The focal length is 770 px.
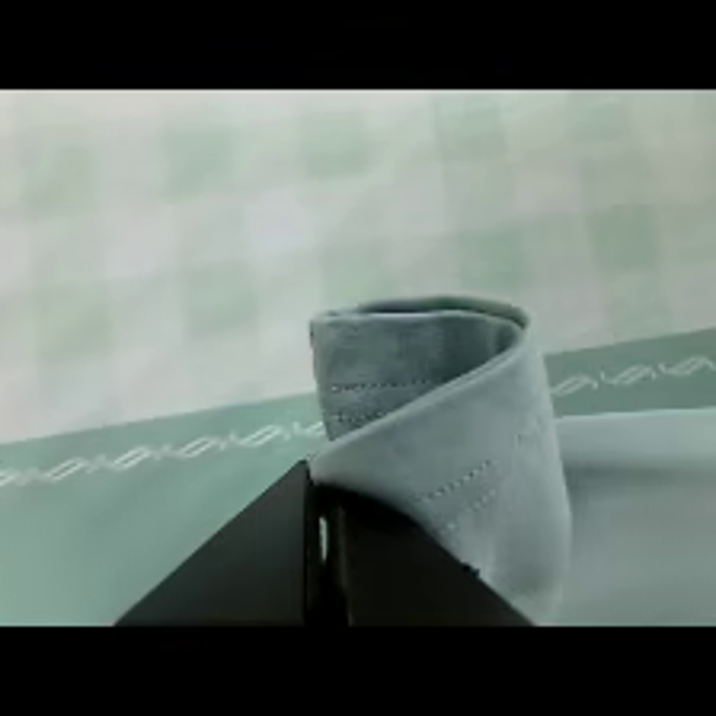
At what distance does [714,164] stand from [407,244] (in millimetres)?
188

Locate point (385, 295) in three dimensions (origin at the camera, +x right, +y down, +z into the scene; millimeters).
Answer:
(29, -42, 431)

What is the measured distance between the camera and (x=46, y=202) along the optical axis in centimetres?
42.9

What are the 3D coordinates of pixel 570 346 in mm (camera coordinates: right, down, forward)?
(133, -13, 432)

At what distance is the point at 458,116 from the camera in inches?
17.61

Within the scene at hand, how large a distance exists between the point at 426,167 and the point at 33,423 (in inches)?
10.28

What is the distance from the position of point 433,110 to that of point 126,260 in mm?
196

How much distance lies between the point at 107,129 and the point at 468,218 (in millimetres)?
212

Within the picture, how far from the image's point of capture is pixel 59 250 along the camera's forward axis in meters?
0.426

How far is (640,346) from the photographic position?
0.434 meters

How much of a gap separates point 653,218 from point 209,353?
0.873 ft

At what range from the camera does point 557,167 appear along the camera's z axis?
0.446 metres

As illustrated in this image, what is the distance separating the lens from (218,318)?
425 millimetres

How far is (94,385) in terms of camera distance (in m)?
0.416

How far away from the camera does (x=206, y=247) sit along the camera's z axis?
0.430 m

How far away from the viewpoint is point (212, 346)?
1.385 ft

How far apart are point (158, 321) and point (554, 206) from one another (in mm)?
235

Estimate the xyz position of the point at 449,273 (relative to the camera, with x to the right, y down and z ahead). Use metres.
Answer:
(0.065, -0.055, 0.434)
